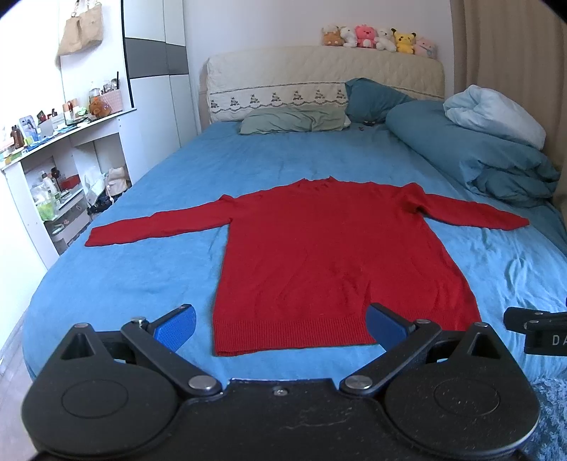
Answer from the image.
depth at the red sweater at pixel (333,262) (inches):
18.4
can see the headboard:
Yes
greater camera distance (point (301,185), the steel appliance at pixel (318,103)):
No steel appliance in view
